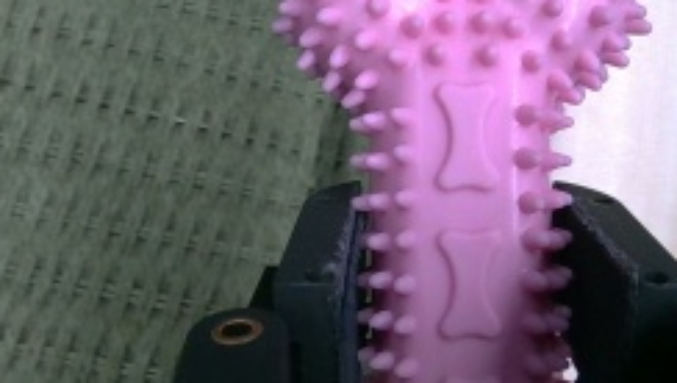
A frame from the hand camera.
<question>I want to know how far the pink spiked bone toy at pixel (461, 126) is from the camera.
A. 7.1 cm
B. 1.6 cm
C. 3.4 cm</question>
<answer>A</answer>
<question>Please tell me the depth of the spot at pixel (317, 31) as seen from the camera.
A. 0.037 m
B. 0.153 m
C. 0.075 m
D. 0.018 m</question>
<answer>C</answer>
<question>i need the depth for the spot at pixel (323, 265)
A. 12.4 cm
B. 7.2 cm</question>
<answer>B</answer>
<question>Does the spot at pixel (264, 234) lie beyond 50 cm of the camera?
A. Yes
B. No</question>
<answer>B</answer>
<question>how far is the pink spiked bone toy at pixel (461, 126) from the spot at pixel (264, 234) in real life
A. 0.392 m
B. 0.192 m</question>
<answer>B</answer>
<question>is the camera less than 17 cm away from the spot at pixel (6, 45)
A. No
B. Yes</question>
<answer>A</answer>
